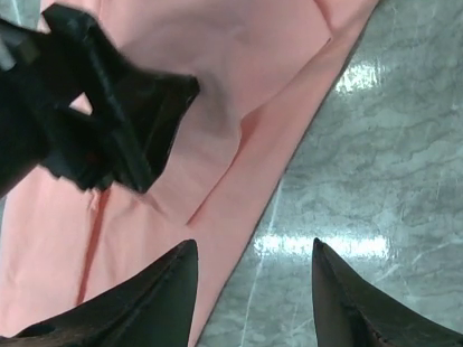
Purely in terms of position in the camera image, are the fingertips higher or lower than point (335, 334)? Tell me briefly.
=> In the camera image, the fingertips appear higher than point (335, 334).
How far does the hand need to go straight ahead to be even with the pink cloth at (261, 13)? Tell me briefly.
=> The approach-axis offset between the TCP and the pink cloth at (261, 13) is 171mm.
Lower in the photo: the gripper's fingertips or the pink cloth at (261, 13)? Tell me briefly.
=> The gripper's fingertips are lower in the photo.
